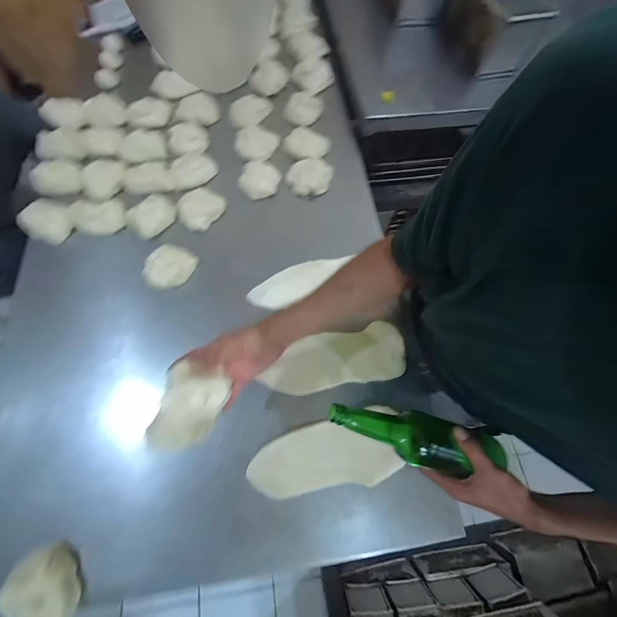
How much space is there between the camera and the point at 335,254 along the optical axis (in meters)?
0.78

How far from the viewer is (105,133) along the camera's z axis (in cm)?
71.3

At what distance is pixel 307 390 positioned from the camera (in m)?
0.56

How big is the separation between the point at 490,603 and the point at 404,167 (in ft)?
4.66

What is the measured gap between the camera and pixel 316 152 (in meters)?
0.75

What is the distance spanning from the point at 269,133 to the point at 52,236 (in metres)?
0.61

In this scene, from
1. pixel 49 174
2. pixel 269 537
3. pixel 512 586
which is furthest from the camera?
pixel 512 586

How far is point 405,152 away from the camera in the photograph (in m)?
0.92

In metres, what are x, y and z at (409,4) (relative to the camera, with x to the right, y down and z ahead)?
(0.302, -0.905, 0.796)

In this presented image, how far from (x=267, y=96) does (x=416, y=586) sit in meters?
1.63

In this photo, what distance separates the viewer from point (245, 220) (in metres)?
0.71

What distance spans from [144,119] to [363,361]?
2.931ft

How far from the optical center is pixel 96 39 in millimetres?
856

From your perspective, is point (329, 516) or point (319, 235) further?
point (319, 235)

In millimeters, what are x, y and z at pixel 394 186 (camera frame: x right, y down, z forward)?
(337, -476, 1046)

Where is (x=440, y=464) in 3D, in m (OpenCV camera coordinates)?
(0.187, 0.222, 0.380)

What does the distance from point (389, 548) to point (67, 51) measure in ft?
6.77

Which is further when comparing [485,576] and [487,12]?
[485,576]

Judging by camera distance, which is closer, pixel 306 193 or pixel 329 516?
pixel 329 516

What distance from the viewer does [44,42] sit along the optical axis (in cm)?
112.3

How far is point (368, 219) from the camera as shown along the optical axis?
0.74m

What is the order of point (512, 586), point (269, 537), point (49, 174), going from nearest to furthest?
point (269, 537)
point (49, 174)
point (512, 586)

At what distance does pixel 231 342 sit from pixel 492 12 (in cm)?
109.1
